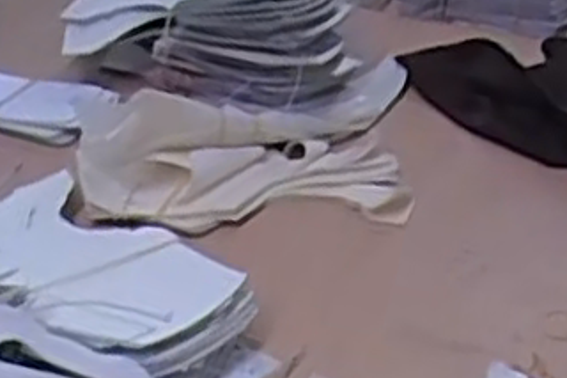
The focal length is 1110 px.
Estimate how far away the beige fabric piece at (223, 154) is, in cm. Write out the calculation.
Endpoints: (75, 156), (410, 190)
True size ≈ 20.4 cm
Size in pixels = √((410 - 75)² + (190 - 156)²) = 337 px
Distance from the camera = focal length · true size / size in pixels = 1110 · 20.4 / 337 = 67.2 cm
